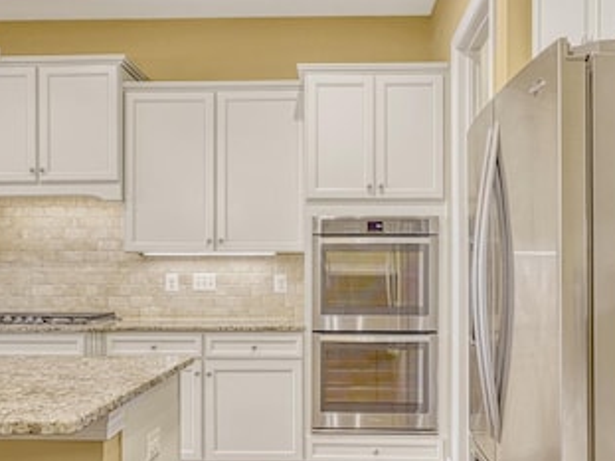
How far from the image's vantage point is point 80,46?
4.75 meters

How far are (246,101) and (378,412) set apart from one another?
2.10 meters

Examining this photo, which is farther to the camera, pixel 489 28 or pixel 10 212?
pixel 10 212

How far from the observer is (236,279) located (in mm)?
4510

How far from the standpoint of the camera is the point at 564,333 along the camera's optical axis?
1.48 metres

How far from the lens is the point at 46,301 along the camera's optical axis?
457 cm

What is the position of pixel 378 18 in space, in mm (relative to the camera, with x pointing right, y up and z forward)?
(487, 1420, 4645)

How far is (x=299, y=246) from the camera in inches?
165

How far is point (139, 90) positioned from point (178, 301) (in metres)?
1.39

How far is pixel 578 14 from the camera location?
6.94 ft

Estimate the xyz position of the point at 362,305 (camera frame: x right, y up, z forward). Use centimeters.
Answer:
(33, -44, 385)

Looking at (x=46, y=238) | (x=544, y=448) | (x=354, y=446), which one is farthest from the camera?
(x=46, y=238)

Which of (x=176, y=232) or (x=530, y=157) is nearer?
(x=530, y=157)

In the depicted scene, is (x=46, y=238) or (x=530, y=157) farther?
(x=46, y=238)

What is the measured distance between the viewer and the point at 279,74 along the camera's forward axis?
4651 mm

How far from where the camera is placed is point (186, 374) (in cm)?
396

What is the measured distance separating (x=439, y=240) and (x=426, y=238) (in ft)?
0.27

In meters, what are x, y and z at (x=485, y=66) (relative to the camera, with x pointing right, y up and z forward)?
(0.94, 0.86, 3.58)

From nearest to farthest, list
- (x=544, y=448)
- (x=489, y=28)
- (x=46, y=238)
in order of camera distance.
(x=544, y=448) → (x=489, y=28) → (x=46, y=238)

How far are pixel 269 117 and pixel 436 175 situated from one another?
1118mm

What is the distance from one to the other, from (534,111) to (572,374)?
2.12 feet

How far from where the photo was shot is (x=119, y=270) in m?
4.56

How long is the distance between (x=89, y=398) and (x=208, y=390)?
2.40 metres
